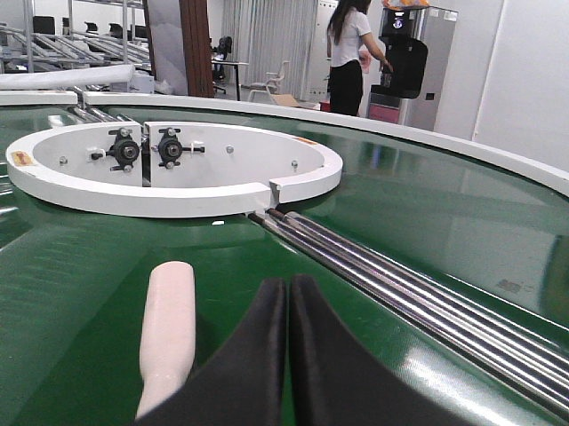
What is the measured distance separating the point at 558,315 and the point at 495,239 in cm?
21.4

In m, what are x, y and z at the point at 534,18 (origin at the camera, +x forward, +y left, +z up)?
(2.983, -1.686, 1.215)

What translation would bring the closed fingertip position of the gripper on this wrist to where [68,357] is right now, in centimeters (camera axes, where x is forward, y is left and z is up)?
(23.8, 17.5, -9.9)

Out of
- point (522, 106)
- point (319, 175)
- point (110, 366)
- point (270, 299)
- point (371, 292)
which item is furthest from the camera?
point (522, 106)

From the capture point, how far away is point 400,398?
2.73 inches

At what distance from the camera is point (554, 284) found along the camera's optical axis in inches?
22.12

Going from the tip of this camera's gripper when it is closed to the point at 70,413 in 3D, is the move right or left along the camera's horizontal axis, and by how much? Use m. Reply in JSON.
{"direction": "left", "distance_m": 0.148}

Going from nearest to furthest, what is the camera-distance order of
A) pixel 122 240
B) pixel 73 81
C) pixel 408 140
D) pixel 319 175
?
pixel 122 240 → pixel 319 175 → pixel 408 140 → pixel 73 81

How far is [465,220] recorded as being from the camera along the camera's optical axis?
2.496 feet

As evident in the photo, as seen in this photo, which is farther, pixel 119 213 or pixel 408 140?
pixel 408 140

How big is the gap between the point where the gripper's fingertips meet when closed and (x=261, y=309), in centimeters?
1.0

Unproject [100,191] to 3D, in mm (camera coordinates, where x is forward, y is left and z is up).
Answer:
(617, 256, 10)

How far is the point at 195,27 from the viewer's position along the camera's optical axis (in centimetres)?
197.2

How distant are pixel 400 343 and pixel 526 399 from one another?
0.108 metres

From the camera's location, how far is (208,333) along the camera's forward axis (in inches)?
15.86

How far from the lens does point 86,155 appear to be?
0.976 m

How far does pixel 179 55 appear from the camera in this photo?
2.080 m

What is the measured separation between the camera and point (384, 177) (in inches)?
38.76

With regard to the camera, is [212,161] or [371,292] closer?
[371,292]

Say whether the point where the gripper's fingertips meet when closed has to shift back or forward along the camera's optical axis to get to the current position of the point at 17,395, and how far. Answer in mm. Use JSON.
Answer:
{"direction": "forward", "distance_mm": 197}

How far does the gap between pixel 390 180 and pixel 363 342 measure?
0.600 metres

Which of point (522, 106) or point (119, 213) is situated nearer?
point (119, 213)

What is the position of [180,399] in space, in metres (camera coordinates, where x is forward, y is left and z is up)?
(0.070, 0.016, -0.032)

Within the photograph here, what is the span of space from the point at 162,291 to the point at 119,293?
11.4 centimetres

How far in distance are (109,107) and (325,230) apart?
44.19 inches

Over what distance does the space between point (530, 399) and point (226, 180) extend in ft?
2.997

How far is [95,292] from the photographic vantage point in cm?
44.9
